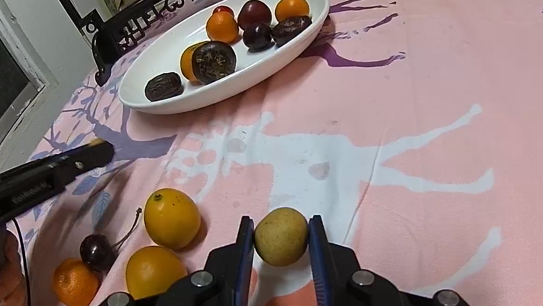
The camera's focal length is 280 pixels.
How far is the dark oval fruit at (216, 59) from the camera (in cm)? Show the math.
True span: about 4.0 cm
Edges: (192, 70), (234, 51)
Span in the image = sqrt((234 - 192)^2 + (70 - 51)^2) = 46 px
Distance = focal length * true span / span in the image = 280 * 4.0 / 46 = 24.3 cm
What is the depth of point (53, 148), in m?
0.364
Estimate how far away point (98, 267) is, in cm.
15.5
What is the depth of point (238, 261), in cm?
8.7
